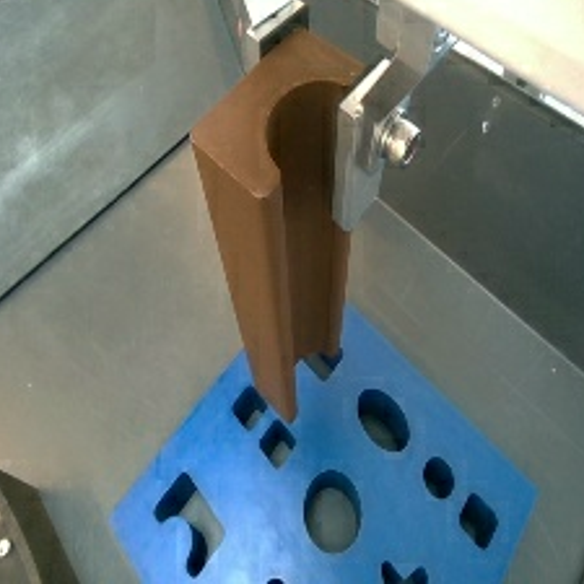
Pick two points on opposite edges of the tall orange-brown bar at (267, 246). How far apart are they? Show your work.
True size: about 13.3 cm
Edge pixels: (259, 388), (279, 46)
Apparent size = sqrt((279 - 259)^2 + (388 - 46)^2) = 343 px
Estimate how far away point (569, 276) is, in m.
0.36
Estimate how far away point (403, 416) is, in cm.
32.6
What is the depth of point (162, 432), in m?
0.38
